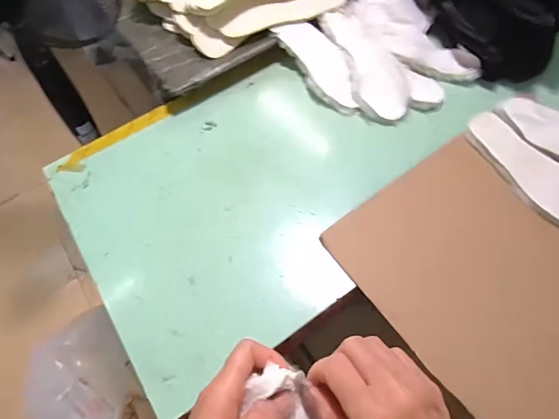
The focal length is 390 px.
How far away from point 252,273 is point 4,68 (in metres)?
2.132

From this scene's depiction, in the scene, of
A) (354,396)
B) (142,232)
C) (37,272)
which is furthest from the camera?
(37,272)

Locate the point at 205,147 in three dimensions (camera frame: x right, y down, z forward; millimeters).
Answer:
(-137, -114, 712)

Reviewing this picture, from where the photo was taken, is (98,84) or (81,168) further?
(98,84)

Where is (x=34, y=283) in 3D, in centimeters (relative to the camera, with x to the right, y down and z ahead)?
(-84.3, 25.5, 133.6)

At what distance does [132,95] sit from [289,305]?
1.610 m

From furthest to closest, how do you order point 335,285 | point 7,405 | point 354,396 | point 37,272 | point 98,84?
point 98,84 > point 37,272 > point 7,405 > point 335,285 > point 354,396

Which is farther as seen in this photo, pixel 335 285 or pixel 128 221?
pixel 128 221

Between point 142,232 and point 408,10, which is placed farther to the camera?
point 408,10

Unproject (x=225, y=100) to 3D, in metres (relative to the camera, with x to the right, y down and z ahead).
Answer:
(-0.110, -0.220, 0.781)

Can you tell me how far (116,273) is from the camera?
615mm

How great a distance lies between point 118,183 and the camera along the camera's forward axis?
0.695m

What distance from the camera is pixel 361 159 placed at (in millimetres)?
665

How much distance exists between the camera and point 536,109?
69.1cm

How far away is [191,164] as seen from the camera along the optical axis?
2.281 ft

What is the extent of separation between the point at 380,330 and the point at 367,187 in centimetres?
22.5

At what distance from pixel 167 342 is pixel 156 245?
0.523 feet

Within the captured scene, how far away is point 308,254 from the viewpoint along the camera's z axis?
0.608 meters

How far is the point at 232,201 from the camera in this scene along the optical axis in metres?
0.652

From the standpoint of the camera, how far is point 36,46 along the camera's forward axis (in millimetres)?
757

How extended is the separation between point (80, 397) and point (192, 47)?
3.021 ft

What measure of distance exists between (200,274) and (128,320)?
122mm

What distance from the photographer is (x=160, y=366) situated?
54.4 centimetres
